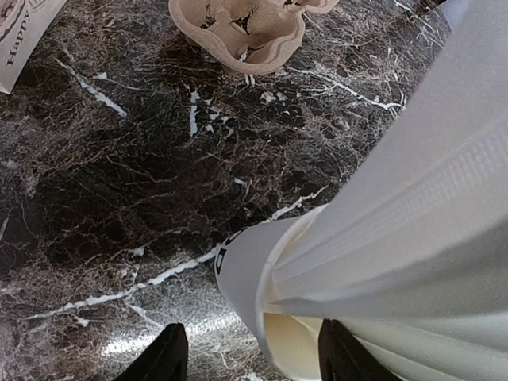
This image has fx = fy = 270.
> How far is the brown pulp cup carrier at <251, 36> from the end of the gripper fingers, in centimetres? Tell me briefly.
Roughly 24.4 centimetres.
